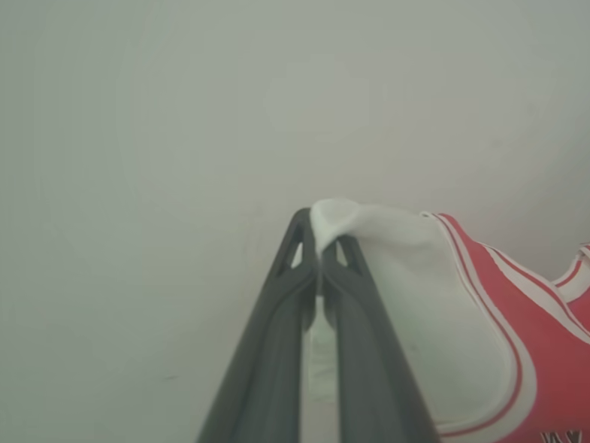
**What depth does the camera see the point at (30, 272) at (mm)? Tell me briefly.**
307 mm.

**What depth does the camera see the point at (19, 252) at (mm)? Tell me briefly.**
300 mm.

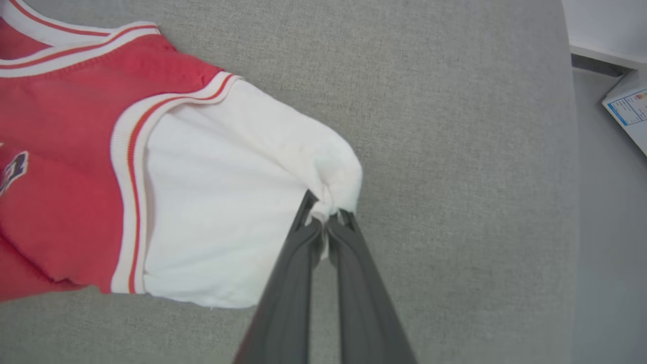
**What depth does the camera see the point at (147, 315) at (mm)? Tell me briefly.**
156 mm.

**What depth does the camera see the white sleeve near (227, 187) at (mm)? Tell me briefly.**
143 mm.

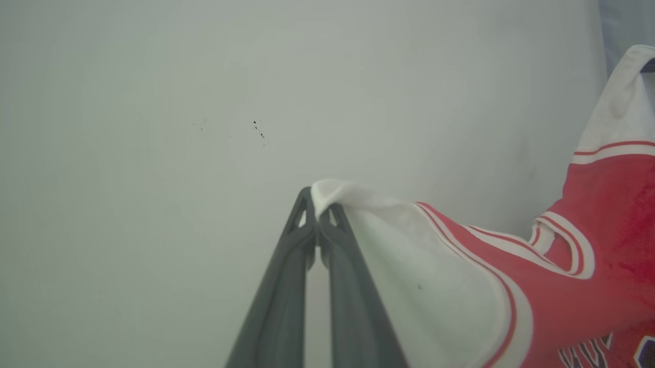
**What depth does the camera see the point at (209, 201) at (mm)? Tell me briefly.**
471 mm.

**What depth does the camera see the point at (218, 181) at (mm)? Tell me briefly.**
474 mm.

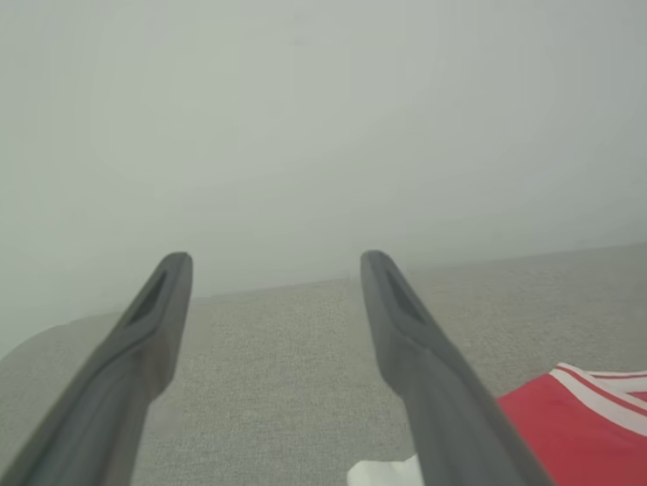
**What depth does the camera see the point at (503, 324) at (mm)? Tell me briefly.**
362 mm.

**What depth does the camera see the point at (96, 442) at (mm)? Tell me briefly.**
59 mm.

